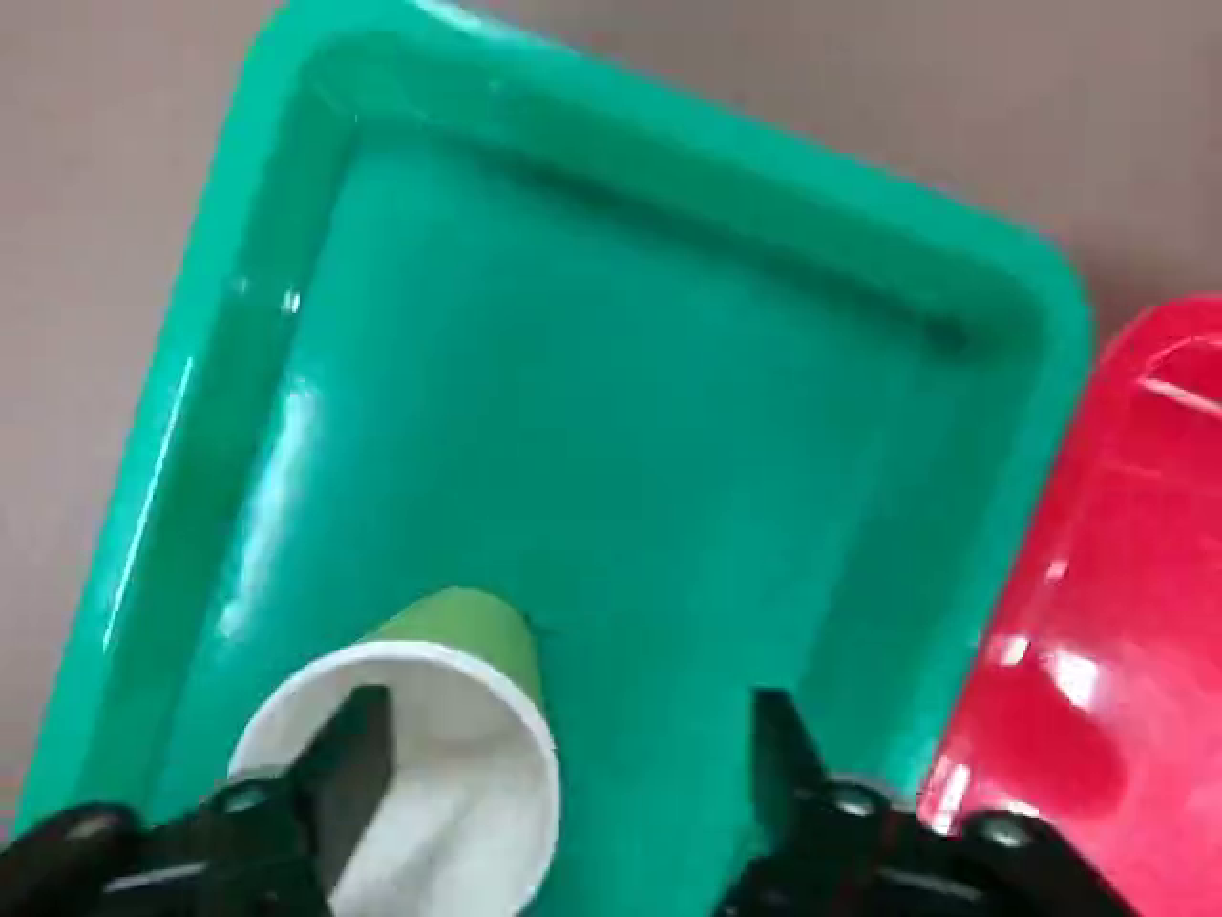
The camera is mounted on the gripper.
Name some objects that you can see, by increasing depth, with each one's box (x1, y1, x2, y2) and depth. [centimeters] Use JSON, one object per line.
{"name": "green paper cup", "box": [229, 588, 559, 917], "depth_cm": 17.7}
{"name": "green plastic tray", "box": [21, 0, 1090, 917], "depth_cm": 25.3}
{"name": "red plastic tray", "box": [920, 296, 1222, 917], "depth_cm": 27.1}

